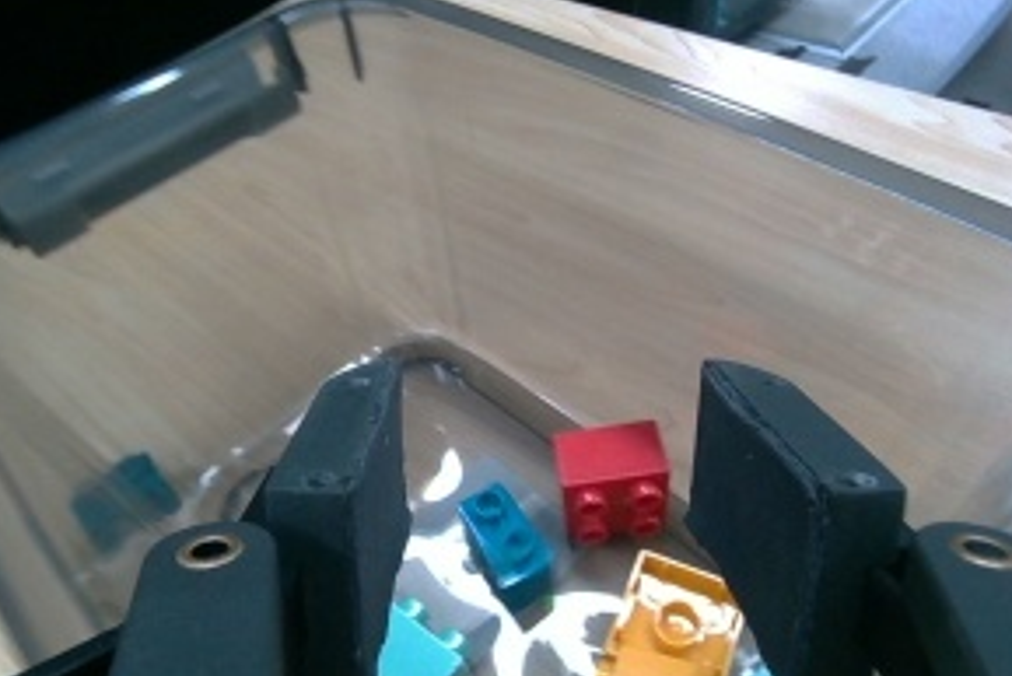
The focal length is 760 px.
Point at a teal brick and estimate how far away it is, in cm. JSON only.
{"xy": [506, 544], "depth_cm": 21.9}
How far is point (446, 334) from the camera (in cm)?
30.4
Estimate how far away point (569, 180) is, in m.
0.21
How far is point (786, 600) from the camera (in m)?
0.08
